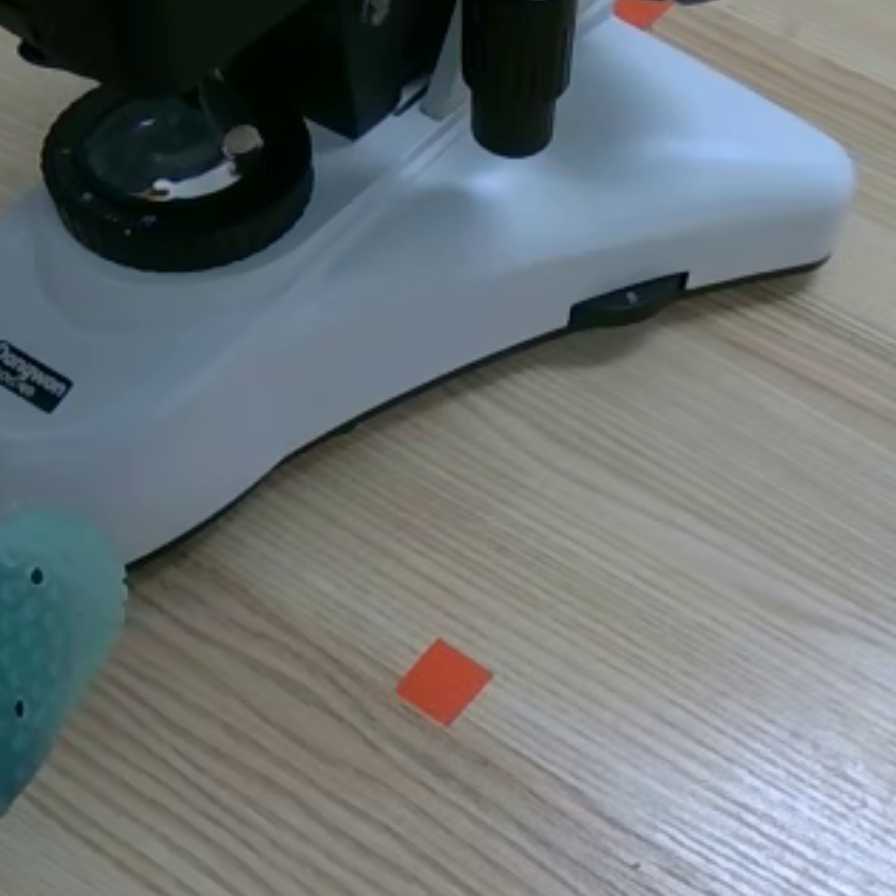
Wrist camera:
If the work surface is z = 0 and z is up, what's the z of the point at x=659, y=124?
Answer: 5.7 centimetres.
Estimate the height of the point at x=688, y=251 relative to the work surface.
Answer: 3.3 centimetres.
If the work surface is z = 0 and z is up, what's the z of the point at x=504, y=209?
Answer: 6.0 centimetres.
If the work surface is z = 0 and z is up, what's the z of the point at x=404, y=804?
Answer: 0.0 centimetres.
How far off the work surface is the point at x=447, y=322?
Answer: 3.9 centimetres.
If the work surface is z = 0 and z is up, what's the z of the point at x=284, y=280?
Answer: 7.0 centimetres.
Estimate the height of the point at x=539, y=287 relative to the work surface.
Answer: 3.9 centimetres.
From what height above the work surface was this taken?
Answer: 28.3 centimetres.
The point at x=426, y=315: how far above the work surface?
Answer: 4.5 centimetres.
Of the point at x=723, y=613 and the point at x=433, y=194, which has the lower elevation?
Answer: The point at x=723, y=613.
